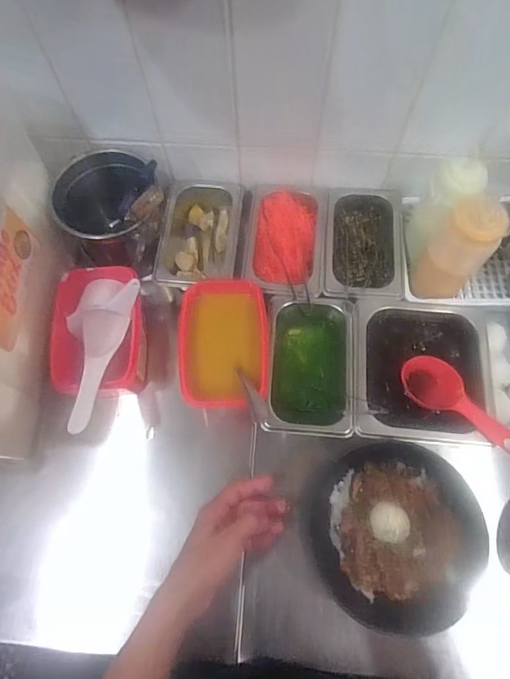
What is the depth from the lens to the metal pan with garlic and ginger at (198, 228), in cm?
60.8
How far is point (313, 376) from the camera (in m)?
0.510
